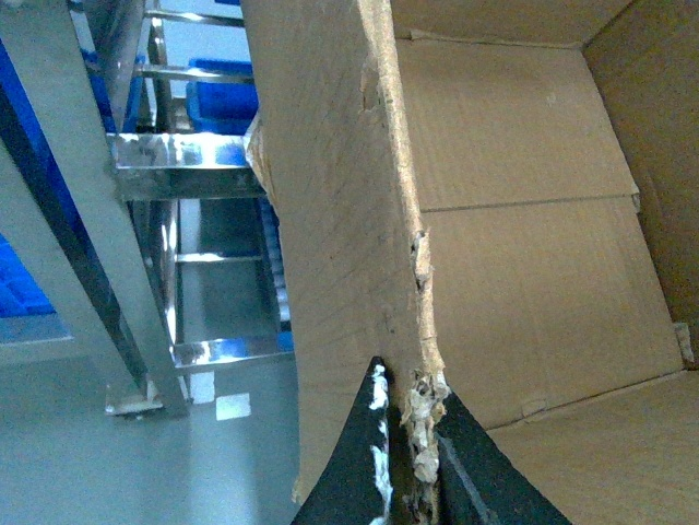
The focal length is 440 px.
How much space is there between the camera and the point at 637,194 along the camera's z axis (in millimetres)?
364

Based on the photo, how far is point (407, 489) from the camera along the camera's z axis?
0.241 ft

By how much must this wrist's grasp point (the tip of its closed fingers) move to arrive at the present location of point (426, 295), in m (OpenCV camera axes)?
(0.002, -0.019, -0.025)

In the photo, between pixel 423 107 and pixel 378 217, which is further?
pixel 423 107

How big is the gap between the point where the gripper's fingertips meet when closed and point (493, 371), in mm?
207

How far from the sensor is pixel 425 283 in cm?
7.5

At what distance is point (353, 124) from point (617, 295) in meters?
0.31

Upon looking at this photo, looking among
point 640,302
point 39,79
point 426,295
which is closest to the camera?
point 426,295

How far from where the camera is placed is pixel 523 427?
27.9 centimetres

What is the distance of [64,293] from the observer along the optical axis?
44.8 centimetres

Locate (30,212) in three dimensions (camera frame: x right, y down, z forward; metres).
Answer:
(-0.267, -0.048, 0.352)

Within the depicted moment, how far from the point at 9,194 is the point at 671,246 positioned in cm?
51.4

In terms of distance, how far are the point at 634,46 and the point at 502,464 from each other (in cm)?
39.8

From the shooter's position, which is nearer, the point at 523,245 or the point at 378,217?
the point at 378,217

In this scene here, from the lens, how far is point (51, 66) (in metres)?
0.26

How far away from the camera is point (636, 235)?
356mm

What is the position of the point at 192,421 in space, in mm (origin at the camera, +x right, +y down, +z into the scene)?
(-334, 297, 869)

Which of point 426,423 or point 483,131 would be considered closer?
point 426,423

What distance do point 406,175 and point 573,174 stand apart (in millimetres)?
320

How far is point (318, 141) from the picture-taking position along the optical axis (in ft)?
0.43

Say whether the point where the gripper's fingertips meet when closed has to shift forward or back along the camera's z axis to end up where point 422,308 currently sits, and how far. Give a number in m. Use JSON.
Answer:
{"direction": "back", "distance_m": 0.024}

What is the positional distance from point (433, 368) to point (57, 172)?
0.40 m

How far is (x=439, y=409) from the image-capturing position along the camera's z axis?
7.5 cm

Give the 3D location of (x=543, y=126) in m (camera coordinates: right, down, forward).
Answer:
(0.146, -0.118, 0.353)

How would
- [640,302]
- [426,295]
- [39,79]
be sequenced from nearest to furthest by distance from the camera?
[426,295] → [39,79] → [640,302]

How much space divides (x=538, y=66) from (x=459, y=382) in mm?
273

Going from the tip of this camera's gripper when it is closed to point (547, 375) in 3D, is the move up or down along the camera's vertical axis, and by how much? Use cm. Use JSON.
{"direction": "down", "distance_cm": 4.8}
